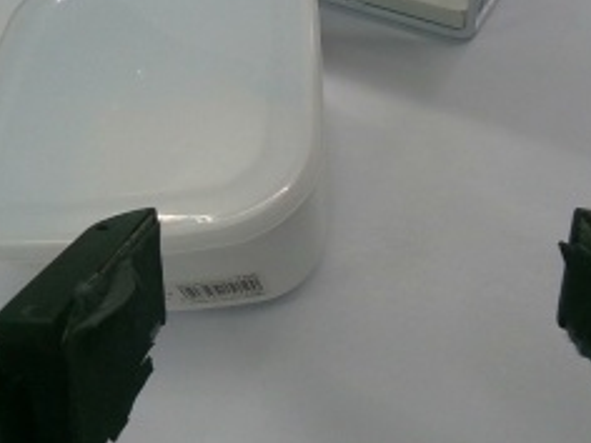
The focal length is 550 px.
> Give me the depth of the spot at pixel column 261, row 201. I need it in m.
0.143 meters.
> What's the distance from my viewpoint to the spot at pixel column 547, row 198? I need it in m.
0.203 meters.
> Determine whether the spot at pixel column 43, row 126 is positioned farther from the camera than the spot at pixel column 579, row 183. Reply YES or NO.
NO.
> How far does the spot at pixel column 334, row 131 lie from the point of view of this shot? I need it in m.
0.235 meters.
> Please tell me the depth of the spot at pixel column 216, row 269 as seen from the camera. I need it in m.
0.163 meters.
